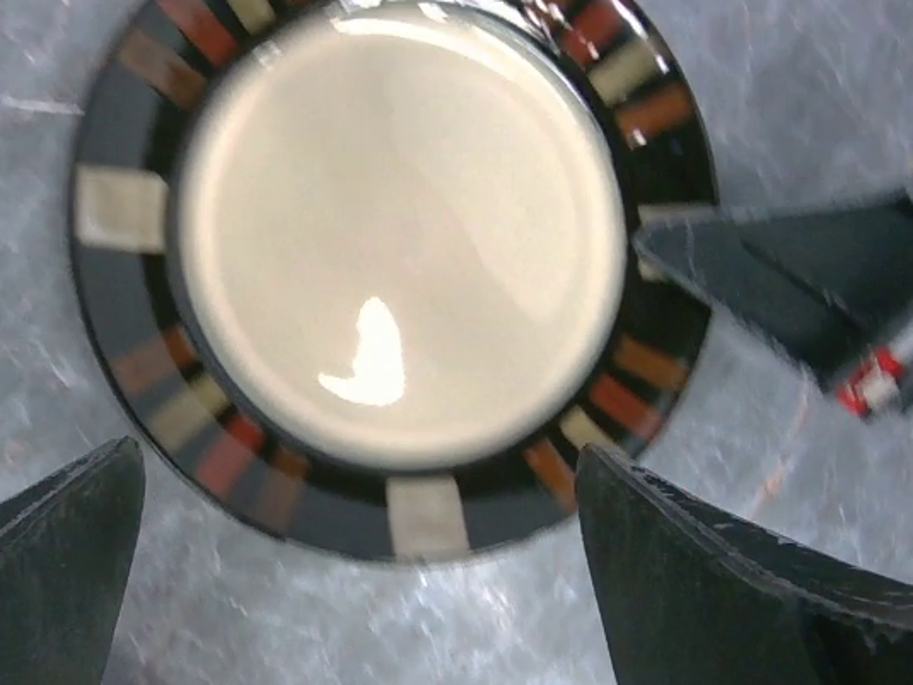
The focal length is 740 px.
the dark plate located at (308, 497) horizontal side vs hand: left
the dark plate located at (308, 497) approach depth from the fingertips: 4.1 centimetres
